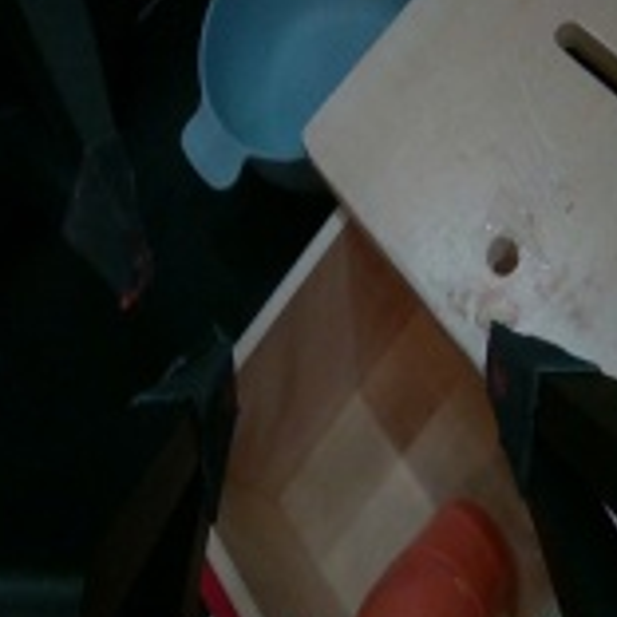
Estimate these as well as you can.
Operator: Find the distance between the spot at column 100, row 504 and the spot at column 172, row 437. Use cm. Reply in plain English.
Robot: ~1.9 centimeters
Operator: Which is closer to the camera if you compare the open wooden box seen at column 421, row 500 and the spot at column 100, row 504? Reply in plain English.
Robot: the spot at column 100, row 504
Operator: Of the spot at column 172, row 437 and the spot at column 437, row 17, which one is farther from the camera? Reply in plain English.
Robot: The spot at column 437, row 17, I'd say.
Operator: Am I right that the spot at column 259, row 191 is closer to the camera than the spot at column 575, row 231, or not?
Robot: no
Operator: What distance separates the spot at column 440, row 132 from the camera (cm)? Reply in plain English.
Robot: 19.1 centimeters or so.
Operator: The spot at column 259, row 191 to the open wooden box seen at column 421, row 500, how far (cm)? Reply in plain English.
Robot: 15.8 centimeters or so.
